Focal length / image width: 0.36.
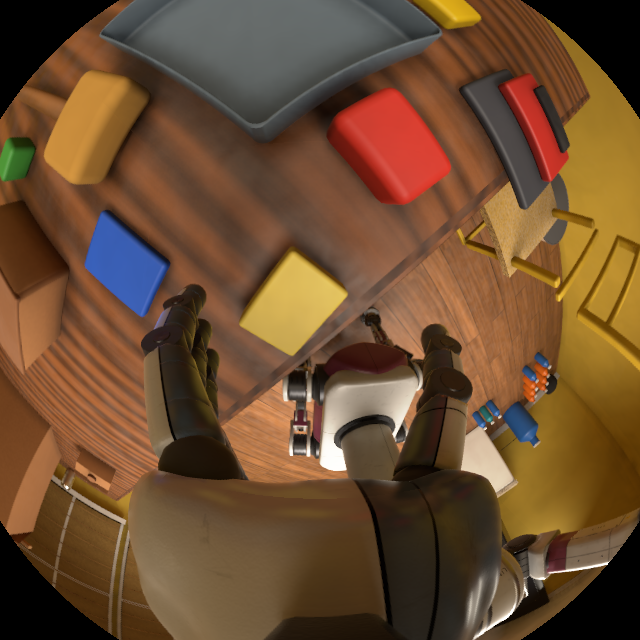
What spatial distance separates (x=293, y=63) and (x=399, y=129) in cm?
11.5

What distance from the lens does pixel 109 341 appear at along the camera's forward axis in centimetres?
20.0

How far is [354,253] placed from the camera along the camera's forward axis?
0.633ft

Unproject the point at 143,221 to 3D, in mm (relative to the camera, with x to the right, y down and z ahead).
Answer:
(-162, -90, 151)

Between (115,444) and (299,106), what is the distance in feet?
2.16

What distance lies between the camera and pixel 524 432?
5.262 feet

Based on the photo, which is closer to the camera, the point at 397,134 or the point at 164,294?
the point at 397,134

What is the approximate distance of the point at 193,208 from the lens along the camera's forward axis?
15.6cm

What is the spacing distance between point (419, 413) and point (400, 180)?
135 mm

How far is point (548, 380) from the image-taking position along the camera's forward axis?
1739mm

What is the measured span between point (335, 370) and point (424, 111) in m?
0.56

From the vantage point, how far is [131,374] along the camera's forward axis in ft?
0.74

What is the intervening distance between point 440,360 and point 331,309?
10.5 centimetres

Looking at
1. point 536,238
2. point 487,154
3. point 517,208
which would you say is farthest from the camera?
point 536,238

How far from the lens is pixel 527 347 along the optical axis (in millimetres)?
1450

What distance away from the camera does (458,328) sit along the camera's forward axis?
1205 mm

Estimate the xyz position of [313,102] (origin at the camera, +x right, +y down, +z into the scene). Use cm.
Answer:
(-0.5, -15.8, 11.2)

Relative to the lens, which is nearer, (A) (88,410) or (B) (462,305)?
(A) (88,410)

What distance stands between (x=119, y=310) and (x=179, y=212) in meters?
0.14

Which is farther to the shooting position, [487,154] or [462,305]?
[462,305]

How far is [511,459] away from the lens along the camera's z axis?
1785 mm

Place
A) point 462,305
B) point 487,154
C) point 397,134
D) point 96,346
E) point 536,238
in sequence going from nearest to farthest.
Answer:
1. point 397,134
2. point 487,154
3. point 96,346
4. point 536,238
5. point 462,305

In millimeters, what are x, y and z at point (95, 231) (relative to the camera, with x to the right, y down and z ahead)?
(-216, -85, 130)
